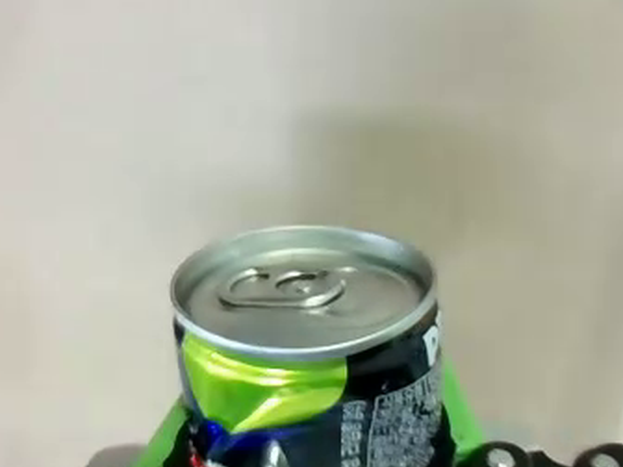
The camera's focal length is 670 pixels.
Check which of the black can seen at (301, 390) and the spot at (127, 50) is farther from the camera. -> The spot at (127, 50) is the farther one.
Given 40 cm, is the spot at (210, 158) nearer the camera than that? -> yes
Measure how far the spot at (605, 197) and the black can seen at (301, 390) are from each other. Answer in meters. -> Roughly 0.113 m.
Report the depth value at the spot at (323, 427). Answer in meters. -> 0.102 m.
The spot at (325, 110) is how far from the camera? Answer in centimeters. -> I'd estimate 16.7 cm.
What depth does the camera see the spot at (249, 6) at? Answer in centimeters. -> The spot at (249, 6) sits about 16.0 cm away.
